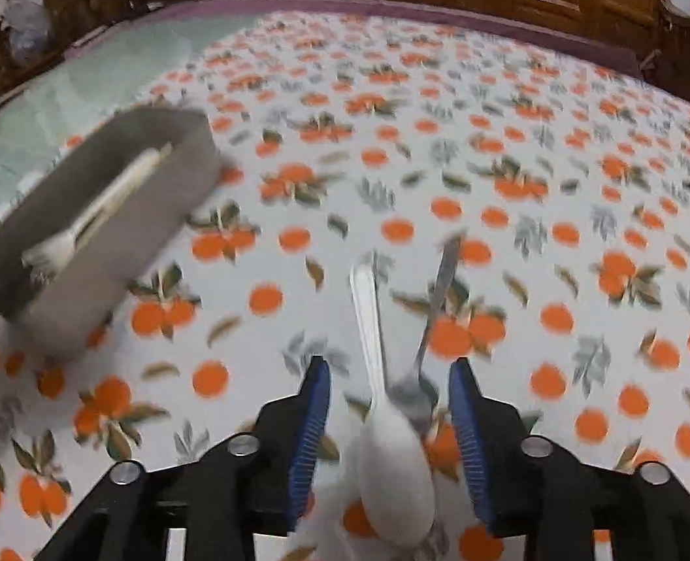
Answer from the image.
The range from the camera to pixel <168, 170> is 24.8 centimetres.
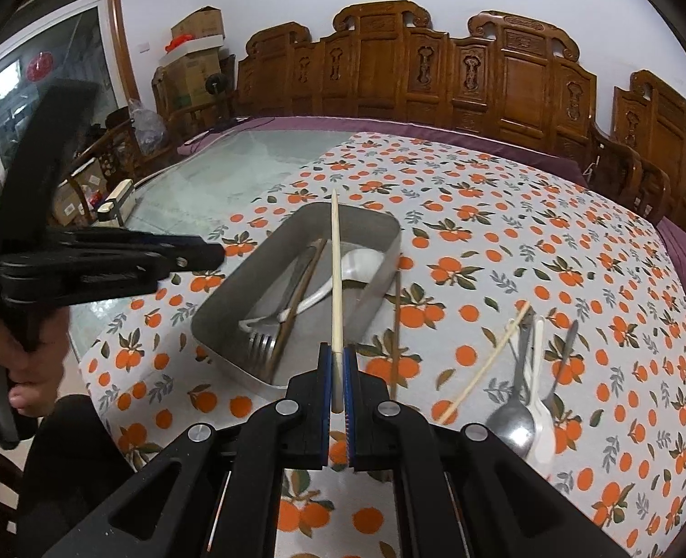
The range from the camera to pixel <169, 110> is 136.2 centimetres.
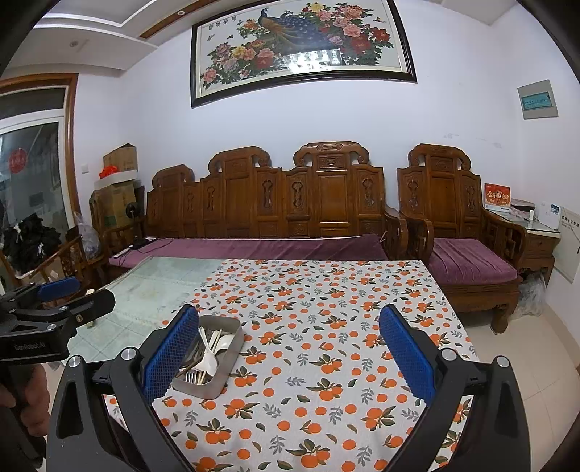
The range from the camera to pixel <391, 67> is 109.4 centimetres.
